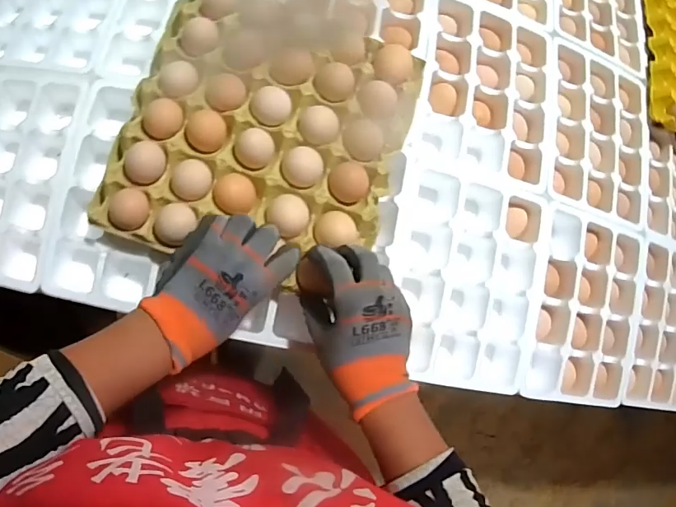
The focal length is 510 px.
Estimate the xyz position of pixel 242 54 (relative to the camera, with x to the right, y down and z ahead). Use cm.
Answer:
(-9.6, -21.0, 49.5)

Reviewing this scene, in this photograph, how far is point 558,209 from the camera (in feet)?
1.970

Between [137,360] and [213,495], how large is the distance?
140mm

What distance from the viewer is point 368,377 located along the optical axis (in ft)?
1.369

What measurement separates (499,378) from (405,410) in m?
0.196

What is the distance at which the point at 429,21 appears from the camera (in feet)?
1.895

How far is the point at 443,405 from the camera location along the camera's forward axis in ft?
4.399

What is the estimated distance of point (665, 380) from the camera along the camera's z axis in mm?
637

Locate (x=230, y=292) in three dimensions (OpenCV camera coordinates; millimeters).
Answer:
(-83, 30, 384)

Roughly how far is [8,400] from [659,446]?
2.267 meters

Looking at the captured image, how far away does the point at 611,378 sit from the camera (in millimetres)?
614

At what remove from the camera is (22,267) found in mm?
487

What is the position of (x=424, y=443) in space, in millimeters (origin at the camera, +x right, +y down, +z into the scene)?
(76, 161, 406)

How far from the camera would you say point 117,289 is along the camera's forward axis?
1.753ft

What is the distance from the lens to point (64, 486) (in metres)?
0.217

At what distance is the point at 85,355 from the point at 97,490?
14.5cm
